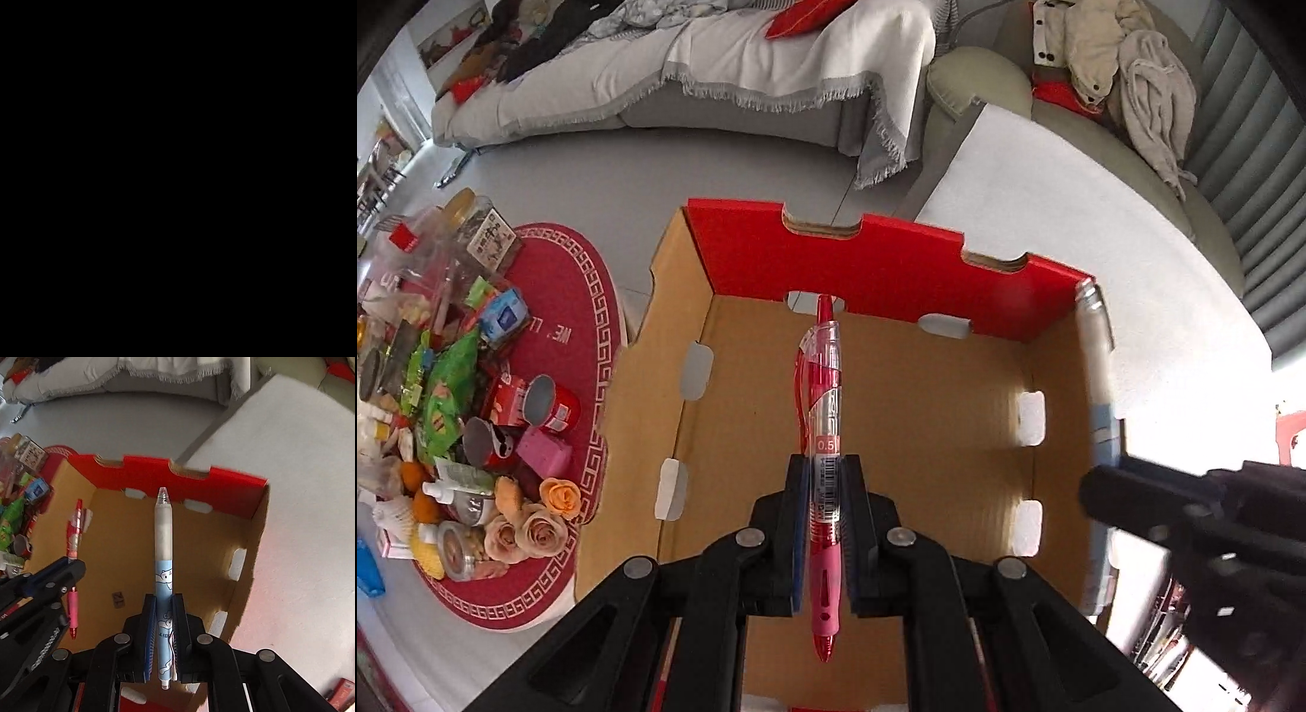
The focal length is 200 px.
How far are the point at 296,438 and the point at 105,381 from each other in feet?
3.863

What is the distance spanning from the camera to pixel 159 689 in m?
0.194

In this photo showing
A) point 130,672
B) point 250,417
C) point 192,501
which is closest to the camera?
point 130,672

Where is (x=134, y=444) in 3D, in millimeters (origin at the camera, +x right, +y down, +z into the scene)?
(-218, -478, 974)

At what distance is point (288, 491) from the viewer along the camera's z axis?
235 mm

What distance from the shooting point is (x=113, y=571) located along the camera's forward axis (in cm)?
24.8

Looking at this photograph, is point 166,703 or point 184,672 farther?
point 166,703

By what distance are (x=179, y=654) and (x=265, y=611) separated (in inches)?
6.71

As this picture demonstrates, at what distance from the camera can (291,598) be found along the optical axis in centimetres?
19.8

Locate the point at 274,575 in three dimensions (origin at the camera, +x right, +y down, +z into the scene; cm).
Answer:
(11.2, 4.5, 21.0)

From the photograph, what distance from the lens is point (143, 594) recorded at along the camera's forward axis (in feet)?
0.758

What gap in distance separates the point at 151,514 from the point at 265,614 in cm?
18.6

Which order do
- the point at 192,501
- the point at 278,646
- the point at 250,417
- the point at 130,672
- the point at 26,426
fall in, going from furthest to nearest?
the point at 26,426 → the point at 250,417 → the point at 192,501 → the point at 278,646 → the point at 130,672

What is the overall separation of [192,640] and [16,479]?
0.868 m

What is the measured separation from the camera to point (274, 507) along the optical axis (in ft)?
0.762

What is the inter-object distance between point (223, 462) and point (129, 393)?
1268 millimetres

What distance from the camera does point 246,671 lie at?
6.0 cm

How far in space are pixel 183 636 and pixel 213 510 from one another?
187 mm

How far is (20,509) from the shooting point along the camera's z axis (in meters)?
0.528

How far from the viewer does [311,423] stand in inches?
10.09

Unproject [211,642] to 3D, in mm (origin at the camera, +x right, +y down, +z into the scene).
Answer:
(14, 42, 70)

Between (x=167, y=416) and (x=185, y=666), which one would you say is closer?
(x=185, y=666)

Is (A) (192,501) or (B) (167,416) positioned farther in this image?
(B) (167,416)
